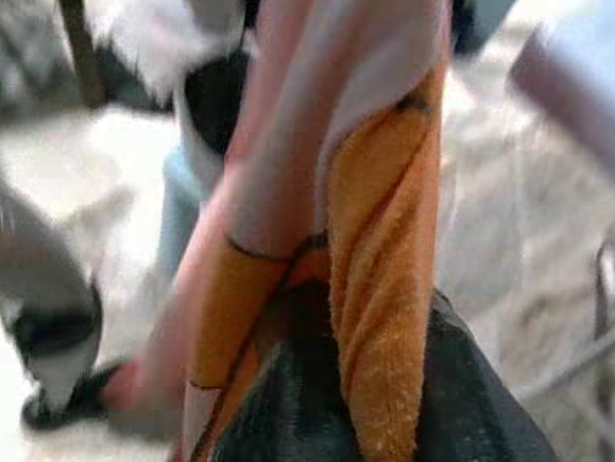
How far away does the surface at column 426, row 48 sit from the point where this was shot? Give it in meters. 0.062 meters
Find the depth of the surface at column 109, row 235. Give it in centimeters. 102.1 centimeters
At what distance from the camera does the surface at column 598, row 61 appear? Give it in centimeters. 31.7 centimeters
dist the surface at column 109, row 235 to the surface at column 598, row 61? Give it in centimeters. 87.2 centimeters
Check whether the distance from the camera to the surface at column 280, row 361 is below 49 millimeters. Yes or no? no
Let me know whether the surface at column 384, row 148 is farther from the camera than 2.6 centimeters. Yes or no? yes
